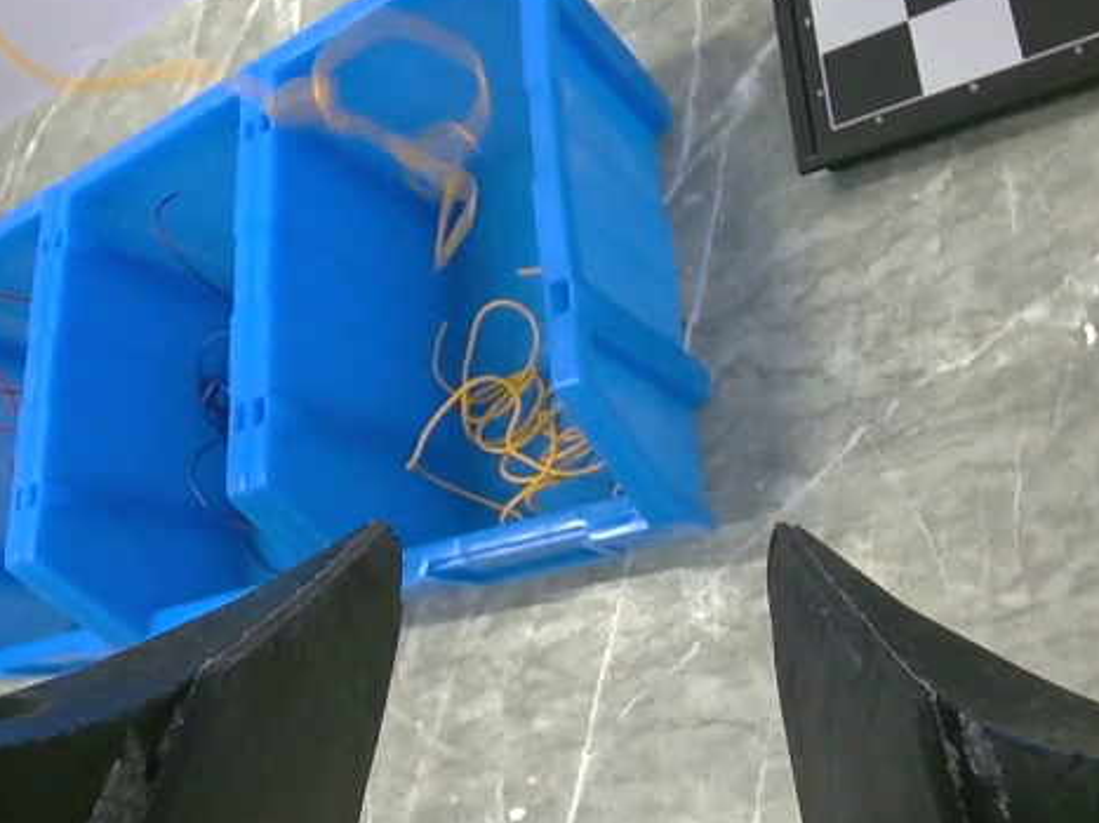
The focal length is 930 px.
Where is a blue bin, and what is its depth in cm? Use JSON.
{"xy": [344, 304], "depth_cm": 40.5}
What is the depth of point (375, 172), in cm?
44.8
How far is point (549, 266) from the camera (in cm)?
29.9
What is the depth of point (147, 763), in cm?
7.0
